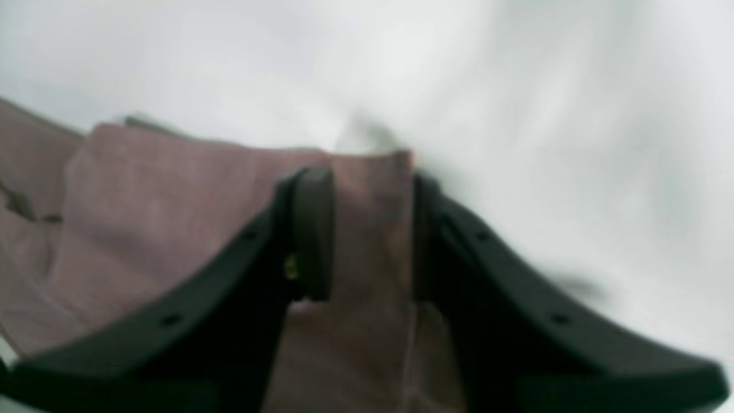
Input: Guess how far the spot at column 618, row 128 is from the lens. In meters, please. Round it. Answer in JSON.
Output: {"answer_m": 0.13}
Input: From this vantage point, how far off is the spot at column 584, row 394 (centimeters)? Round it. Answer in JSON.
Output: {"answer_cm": 4}
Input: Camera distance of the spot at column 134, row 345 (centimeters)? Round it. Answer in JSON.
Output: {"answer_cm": 5}
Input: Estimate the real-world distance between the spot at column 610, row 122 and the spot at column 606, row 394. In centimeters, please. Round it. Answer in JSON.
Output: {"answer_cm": 13}
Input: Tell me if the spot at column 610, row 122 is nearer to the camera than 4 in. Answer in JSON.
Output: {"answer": false}
